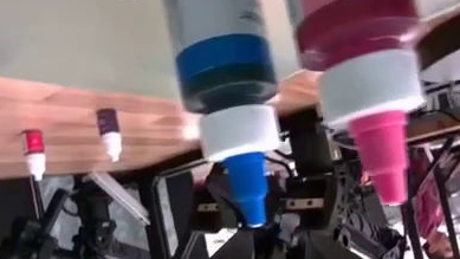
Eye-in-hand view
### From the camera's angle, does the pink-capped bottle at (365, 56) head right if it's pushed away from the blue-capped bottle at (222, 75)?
yes

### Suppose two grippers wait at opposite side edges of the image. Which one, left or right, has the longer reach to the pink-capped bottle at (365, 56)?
left

